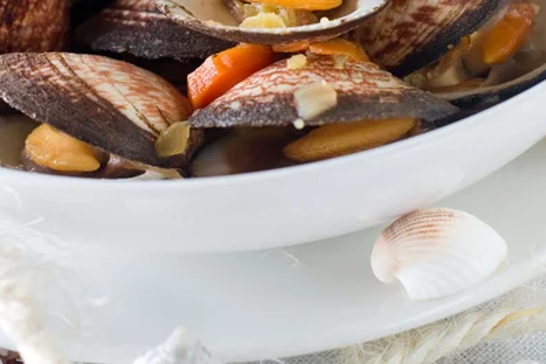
From the lens, the white seashell @ (x=437, y=252) is about 0.289 m away.
From the lens, the mussel shell @ (x=337, y=74) is about 0.303 m away.
From the lens, point (x=256, y=203) is about 0.279 m away.
From the lens, point (x=25, y=215) is about 0.289 m away.
From the lens, point (x=497, y=190) is about 0.318 m away.
